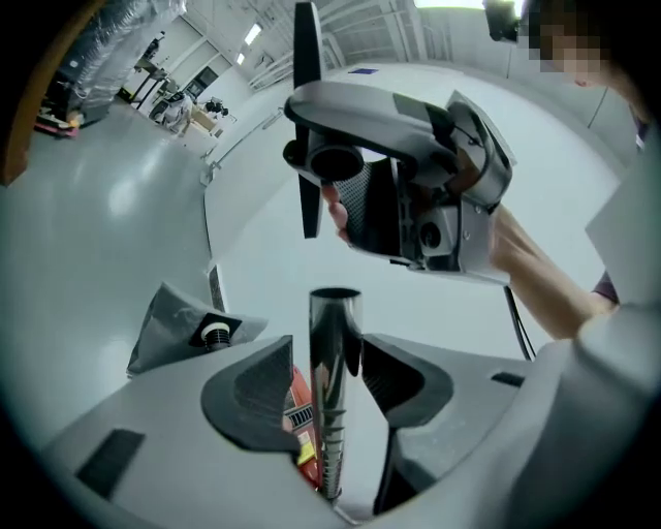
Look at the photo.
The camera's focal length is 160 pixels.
the surface at [244, 211] depth	740 mm
the surface at [459, 327] camera range	284 mm
proximity winner the surface at [448, 339] vs the surface at [205, 198]	The surface at [448, 339]
the surface at [370, 313] depth from viewpoint	379 mm
